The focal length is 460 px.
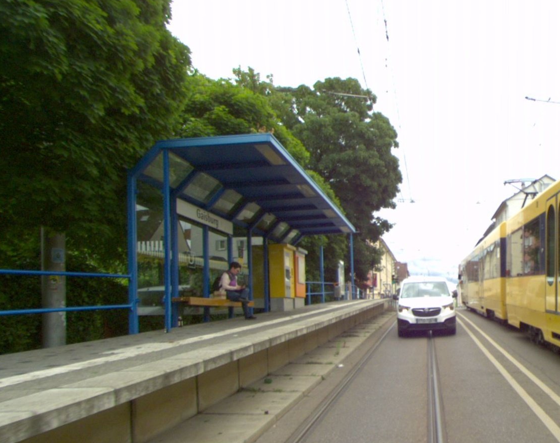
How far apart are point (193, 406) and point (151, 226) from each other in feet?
14.2

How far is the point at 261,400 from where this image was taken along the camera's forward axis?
6796mm

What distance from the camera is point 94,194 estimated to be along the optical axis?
838cm

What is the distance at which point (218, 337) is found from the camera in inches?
329

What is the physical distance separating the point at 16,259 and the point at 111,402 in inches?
286

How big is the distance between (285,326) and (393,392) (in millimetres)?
3569

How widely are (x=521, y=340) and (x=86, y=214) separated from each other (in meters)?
10.5

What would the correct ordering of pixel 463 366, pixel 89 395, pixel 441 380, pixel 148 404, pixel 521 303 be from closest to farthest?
pixel 148 404 → pixel 89 395 → pixel 441 380 → pixel 463 366 → pixel 521 303

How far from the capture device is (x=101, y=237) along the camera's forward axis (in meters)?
8.43

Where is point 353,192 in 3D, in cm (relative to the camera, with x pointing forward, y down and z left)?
(2851, -184, -470)

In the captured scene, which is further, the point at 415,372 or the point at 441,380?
the point at 415,372

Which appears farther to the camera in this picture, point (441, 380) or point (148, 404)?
point (441, 380)

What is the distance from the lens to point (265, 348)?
6.21m

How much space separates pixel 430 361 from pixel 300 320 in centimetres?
351

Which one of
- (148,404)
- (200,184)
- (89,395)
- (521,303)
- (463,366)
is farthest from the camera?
(200,184)

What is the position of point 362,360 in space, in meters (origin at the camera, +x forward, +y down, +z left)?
(10.22, 3.14, -1.90)

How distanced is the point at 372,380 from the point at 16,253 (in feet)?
22.2

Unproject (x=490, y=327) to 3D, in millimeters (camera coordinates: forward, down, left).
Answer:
(15236, 3738, -7678)

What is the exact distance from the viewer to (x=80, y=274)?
37.2 feet

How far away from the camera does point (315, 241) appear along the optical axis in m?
19.3

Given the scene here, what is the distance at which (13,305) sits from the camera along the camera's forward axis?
10104 mm

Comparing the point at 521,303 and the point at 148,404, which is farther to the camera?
the point at 521,303

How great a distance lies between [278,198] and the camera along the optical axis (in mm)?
11293
